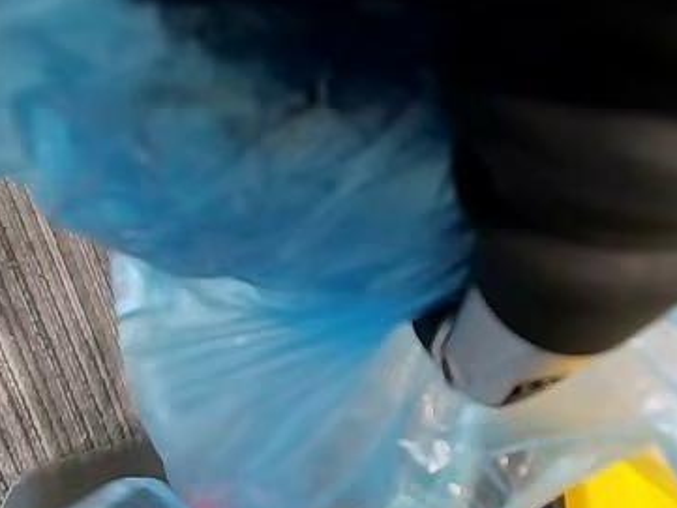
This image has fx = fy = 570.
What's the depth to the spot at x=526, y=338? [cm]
7.8
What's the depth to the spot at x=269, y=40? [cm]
7.6
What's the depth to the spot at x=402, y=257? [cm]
9.4
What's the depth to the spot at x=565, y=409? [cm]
11.1
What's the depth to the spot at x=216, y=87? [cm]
8.1
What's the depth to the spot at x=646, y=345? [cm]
10.8
